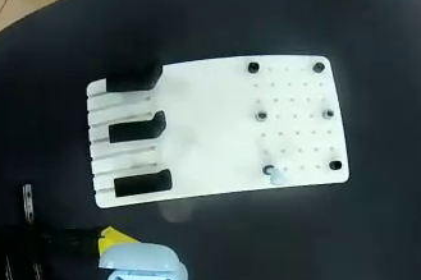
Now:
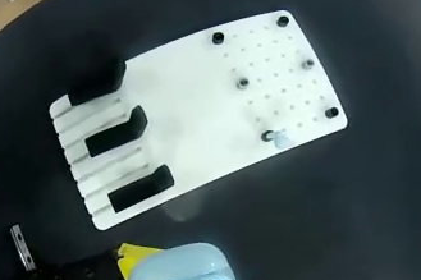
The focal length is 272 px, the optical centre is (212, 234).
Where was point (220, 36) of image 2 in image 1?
[256, 66]
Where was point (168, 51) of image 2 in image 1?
[205, 67]
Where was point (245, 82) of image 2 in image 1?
[263, 115]
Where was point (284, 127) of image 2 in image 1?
[287, 166]
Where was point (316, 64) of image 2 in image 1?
[336, 116]
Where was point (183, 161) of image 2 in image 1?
[187, 170]
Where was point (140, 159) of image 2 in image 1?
[151, 156]
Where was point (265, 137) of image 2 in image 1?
[265, 170]
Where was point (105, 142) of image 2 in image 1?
[126, 133]
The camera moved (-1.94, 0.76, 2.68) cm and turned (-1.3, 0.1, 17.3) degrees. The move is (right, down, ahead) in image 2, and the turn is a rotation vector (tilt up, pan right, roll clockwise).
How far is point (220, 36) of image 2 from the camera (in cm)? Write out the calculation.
Match in image 1: (256, 66)
Lens distortion: too large to triangulate
Estimated depth ≈ 22.3 cm
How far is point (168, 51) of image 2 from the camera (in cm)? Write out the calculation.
Match in image 1: (205, 67)
Lens distortion: too large to triangulate
Estimated depth ≈ 23.3 cm
